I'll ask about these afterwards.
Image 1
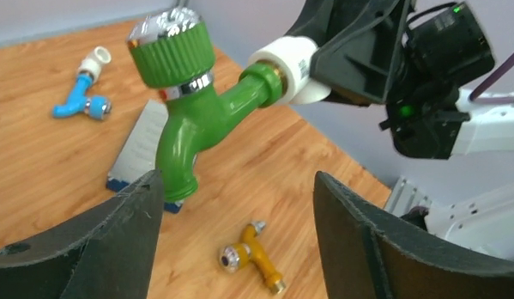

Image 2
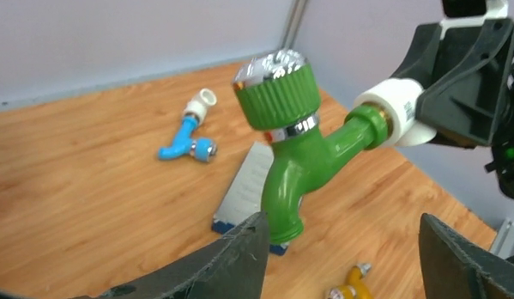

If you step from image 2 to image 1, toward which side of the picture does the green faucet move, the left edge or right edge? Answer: left edge
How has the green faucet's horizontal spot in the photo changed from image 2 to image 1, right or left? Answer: left
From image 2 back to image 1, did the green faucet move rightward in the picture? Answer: no
